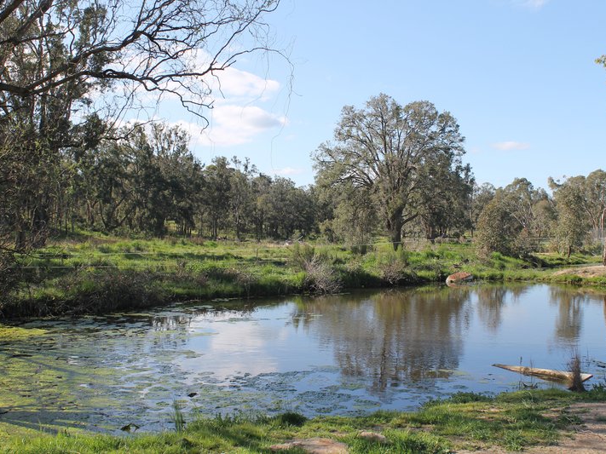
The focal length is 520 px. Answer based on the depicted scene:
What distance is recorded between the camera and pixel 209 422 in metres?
6.69

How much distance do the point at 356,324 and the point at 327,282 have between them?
28.7ft

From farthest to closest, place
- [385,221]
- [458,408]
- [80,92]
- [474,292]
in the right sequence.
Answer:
[385,221], [474,292], [80,92], [458,408]

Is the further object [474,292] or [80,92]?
[474,292]

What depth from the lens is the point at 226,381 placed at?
1037 centimetres

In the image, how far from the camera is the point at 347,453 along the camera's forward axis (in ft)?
16.6

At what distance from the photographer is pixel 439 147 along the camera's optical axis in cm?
3870

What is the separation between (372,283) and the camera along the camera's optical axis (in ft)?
95.9

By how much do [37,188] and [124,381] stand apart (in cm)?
402

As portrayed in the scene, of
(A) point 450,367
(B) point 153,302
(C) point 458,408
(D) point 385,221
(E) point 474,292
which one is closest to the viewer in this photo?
(C) point 458,408

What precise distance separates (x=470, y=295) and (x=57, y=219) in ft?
61.8

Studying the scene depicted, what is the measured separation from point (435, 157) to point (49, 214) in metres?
30.3

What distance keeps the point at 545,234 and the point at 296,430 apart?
70886 millimetres

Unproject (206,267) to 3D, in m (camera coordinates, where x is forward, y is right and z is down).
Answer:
(24.36, -4.47, 1.90)

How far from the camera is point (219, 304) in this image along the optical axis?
2174 centimetres

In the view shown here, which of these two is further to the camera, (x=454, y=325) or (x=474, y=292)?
(x=474, y=292)

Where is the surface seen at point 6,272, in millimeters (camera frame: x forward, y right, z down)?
(12136, -6822, 1060)

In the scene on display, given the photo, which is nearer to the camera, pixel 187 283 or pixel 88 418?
pixel 88 418

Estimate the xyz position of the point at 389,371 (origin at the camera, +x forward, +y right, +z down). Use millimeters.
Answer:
(11055, 1848, 3077)

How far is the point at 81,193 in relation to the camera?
1489 inches

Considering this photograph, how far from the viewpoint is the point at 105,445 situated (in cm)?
536

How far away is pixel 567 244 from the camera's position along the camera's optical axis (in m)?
42.0

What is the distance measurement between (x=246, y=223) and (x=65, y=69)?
6037cm
